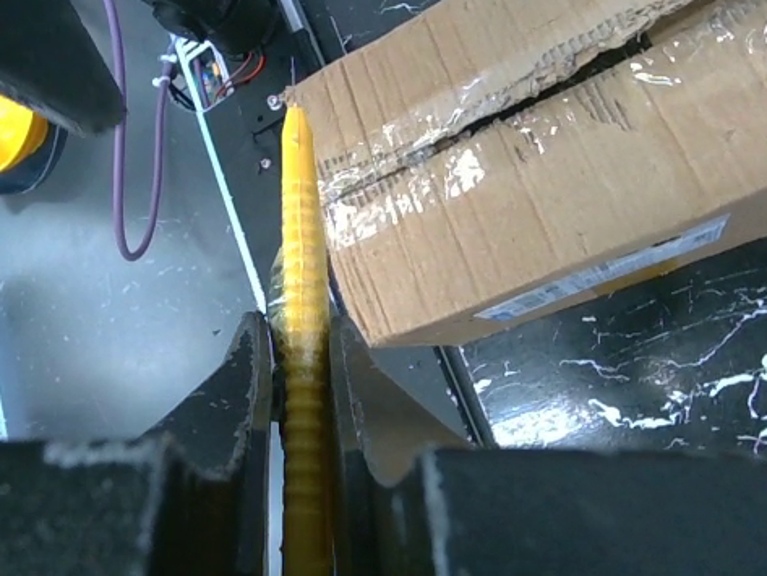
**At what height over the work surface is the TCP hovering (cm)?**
About 33.7 cm.

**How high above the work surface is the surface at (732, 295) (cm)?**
About 0.0 cm.

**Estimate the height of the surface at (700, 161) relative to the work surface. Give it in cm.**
About 17.8 cm.

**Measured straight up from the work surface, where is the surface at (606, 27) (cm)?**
About 19.0 cm.

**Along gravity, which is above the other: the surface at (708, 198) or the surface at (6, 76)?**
The surface at (6, 76).

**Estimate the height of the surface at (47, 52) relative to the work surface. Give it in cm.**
About 38.8 cm.

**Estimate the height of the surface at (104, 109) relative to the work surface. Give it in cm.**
About 37.5 cm.

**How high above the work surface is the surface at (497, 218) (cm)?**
About 17.8 cm.

